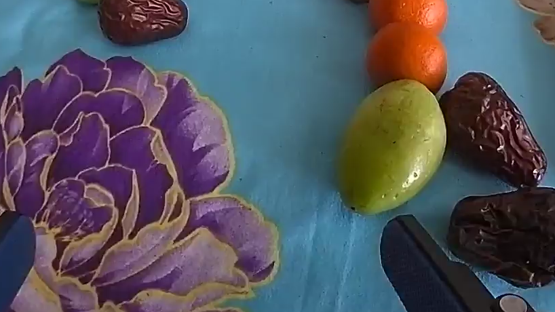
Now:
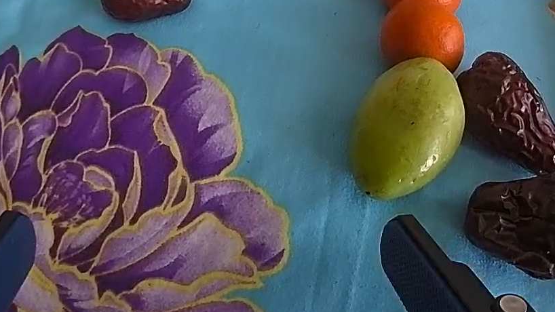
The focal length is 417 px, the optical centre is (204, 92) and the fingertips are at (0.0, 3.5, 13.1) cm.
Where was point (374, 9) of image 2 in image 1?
[362, 32]
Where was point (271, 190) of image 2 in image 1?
[262, 206]
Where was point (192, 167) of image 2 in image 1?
[187, 184]
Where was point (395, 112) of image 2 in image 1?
[379, 131]
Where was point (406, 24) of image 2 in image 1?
[391, 46]
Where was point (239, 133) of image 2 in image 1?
[232, 153]
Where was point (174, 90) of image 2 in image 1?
[170, 112]
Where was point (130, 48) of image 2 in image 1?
[128, 71]
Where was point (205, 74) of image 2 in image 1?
[200, 96]
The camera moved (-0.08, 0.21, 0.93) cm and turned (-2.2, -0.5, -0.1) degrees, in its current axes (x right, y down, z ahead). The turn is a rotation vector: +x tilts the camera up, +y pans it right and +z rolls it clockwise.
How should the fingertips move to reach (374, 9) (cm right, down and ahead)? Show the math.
In image 1: (362, 32)
Lens distortion: too large to triangulate
Depth ≈ 18.4 cm
Right of the camera ≈ 8.1 cm
Down from the camera ≈ -4.0 cm
From the fingertips = (right, down, depth) - fingertips = (8.1, -4.0, 18.4) - (0.0, 3.5, 13.1) = (8.1, -7.5, 5.3) cm
Is that point where the fingertips would close? no
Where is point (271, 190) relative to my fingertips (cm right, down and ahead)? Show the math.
In image 1: (262, 206)
Lens distortion: small
Corrected for the turn = (262, 206) rotated by (2.2, 0.5, 0.1) degrees = (265, 189)
Disparity in x = 265 - 271 = -6 px, too small to triangulate
Depth ≈ 14.4 cm
Right of the camera = (x - centre x) · depth / focal length = (271 - 204) · 14.4 / 417 = 2.3 cm
Down from the camera = (y - centre y) · depth / focal length = (190 - 92) · 14.4 / 417 = 3.4 cm
From the fingertips = (right, down, depth) - fingertips = (2.3, 3.4, 14.4) - (0.0, 3.5, 13.1) = (2.3, -0.1, 1.3) cm
Is that point where the fingertips would close? maybe
